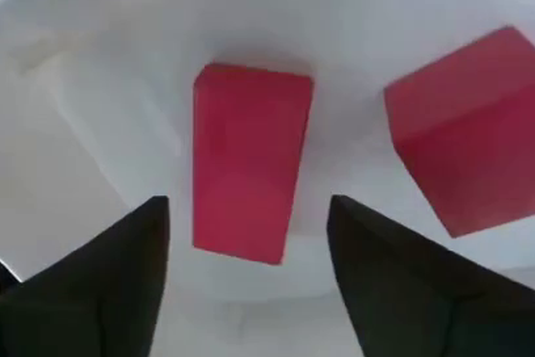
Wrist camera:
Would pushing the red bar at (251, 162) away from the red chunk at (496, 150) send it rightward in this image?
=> No.
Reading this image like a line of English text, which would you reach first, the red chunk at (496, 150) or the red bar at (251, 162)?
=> The red bar.
